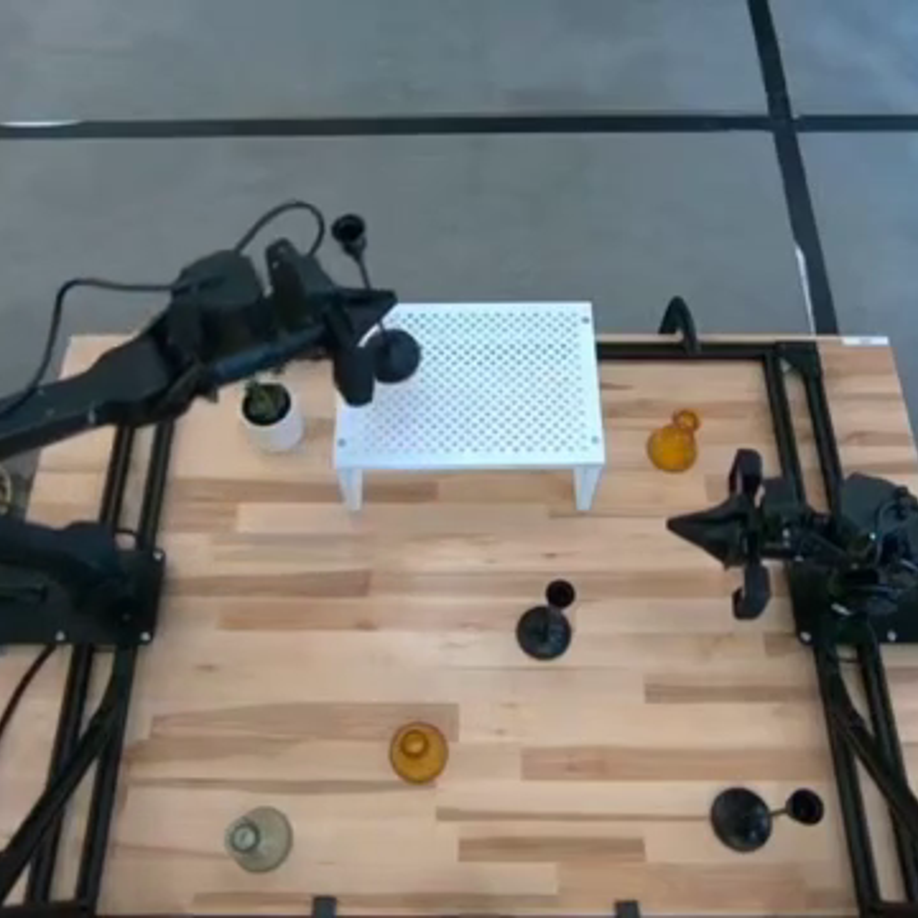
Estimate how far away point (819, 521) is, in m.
0.860
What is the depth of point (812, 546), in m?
0.856
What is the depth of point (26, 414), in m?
0.696
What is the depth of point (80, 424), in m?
0.708
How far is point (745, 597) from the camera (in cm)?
82.4
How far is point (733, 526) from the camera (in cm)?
86.5
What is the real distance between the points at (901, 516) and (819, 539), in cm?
9.2
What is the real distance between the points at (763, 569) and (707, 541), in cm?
7.7
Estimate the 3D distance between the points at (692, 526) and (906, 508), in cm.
20.8
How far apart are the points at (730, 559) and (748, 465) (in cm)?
10.9
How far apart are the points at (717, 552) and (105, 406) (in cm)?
64.0
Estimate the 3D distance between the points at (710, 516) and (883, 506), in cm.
17.3
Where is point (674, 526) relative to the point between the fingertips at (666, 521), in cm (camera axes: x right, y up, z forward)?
0.7, -0.5, -0.7
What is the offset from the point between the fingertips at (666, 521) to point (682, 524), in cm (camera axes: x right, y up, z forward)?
1.4, -0.2, -1.1
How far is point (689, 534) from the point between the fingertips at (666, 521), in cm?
2.8
